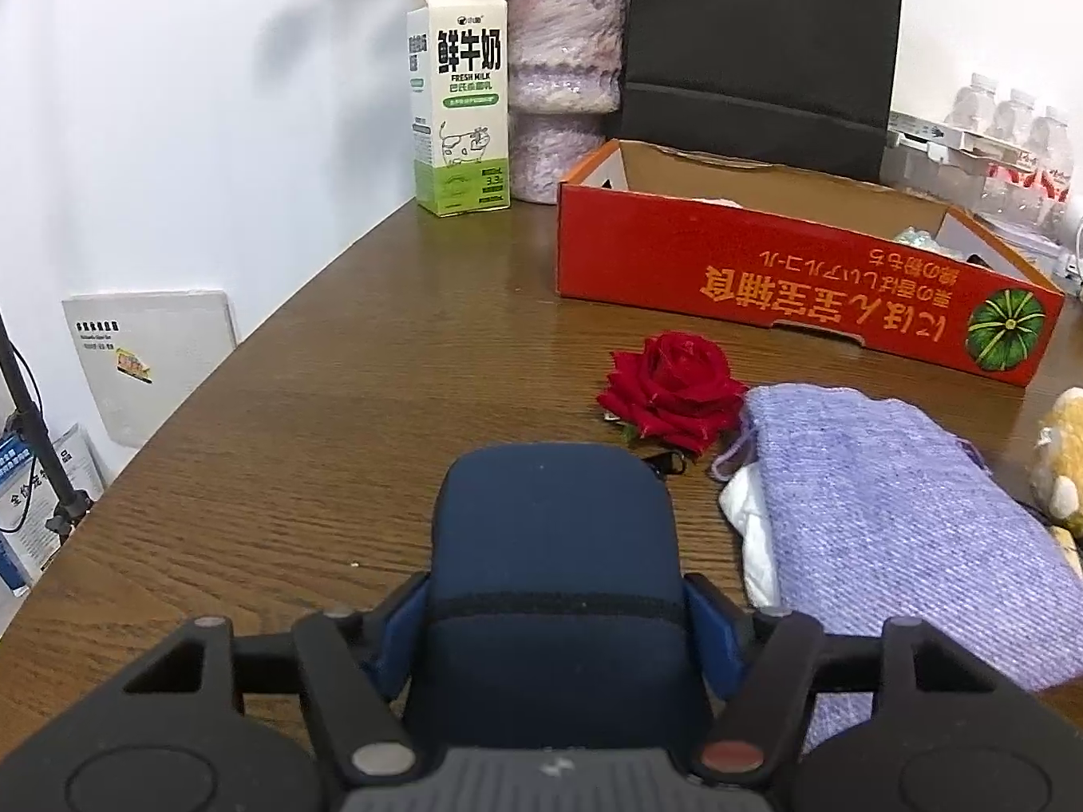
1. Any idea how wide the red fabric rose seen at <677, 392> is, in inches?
2.1 in, roughly.
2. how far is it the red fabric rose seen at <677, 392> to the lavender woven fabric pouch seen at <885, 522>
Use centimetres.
About 9.5 cm apart.
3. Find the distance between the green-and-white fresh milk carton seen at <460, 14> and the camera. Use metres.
Somewhere near 0.403 m.
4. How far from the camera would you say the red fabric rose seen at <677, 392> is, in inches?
About 8.9 in from the camera.
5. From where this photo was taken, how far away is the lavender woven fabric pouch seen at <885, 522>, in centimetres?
Around 16.2 cm.
